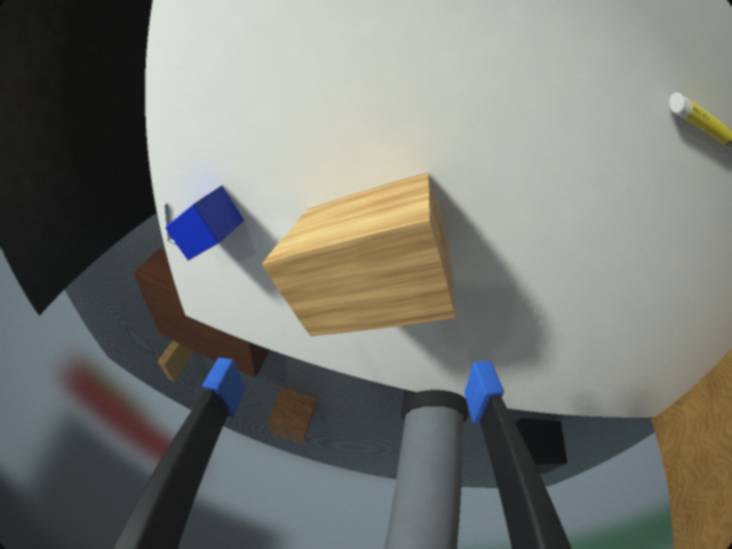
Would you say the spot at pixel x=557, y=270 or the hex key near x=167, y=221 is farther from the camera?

The hex key near x=167, y=221

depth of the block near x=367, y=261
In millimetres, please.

133 mm

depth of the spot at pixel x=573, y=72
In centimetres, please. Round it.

11 cm

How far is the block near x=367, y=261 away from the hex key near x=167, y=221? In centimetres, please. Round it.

23 cm

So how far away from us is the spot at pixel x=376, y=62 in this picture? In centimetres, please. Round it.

13 cm

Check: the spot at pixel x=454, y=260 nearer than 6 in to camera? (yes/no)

No

